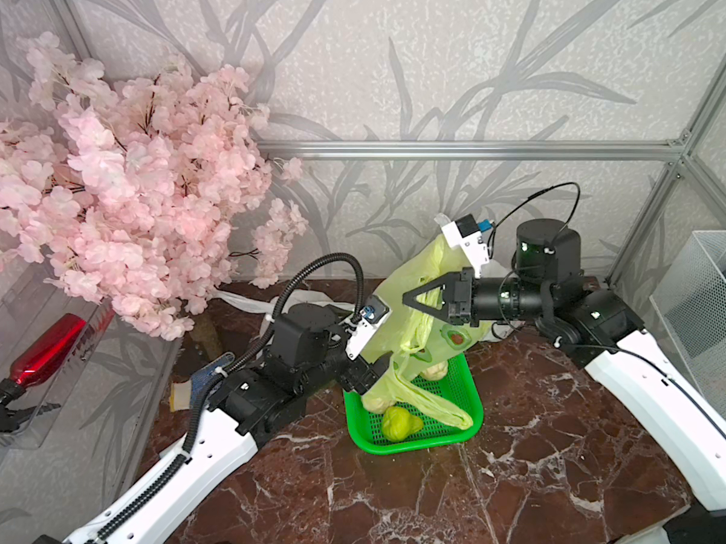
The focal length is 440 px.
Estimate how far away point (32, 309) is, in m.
0.727
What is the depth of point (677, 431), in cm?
44.0
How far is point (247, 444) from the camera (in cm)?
47.9
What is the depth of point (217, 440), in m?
0.467
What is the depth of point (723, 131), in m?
0.884
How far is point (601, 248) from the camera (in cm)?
119.9
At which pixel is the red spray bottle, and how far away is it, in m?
(46, 352), 0.640 m
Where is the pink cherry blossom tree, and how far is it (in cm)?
(127, 191), 54.7 cm
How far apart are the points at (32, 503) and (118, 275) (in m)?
0.429
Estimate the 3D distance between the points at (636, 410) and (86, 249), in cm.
69.8
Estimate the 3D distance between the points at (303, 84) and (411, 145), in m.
0.254
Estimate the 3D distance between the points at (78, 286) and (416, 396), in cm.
50.5
